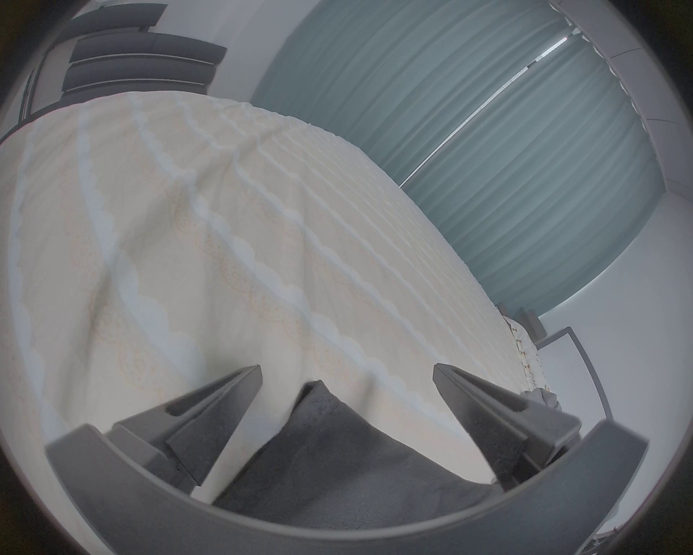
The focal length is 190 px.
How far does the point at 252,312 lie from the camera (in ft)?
0.35

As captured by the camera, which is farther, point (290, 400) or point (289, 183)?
point (289, 183)

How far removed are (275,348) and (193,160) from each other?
0.653 ft

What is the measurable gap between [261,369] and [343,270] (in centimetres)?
12.3

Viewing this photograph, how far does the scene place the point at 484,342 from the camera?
1.293 ft

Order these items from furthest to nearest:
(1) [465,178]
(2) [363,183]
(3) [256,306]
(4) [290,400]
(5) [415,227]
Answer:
(1) [465,178]
(5) [415,227]
(2) [363,183]
(3) [256,306]
(4) [290,400]

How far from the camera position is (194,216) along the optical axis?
113 millimetres

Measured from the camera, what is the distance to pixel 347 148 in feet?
2.27

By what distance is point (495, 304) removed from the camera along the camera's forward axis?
1380mm

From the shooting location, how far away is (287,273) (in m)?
0.14

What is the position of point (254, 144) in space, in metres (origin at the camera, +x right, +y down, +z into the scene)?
(-0.135, -0.197, 0.224)

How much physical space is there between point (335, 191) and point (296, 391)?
0.29 meters

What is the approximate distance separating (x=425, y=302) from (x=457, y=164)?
4.185 ft

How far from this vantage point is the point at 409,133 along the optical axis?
3.443 feet

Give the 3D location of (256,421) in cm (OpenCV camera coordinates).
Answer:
(-4.4, 7.1, 7.3)

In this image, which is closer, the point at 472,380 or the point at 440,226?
the point at 472,380

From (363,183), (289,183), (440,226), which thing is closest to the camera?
(289,183)

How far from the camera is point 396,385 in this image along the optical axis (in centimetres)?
14.6

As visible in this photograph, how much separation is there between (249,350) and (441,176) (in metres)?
1.45

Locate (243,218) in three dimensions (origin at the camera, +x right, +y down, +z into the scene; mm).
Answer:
(-89, -51, 145)

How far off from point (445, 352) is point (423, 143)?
1.36 meters

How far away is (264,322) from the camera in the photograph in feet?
0.35

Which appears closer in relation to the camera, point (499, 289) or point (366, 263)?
point (366, 263)
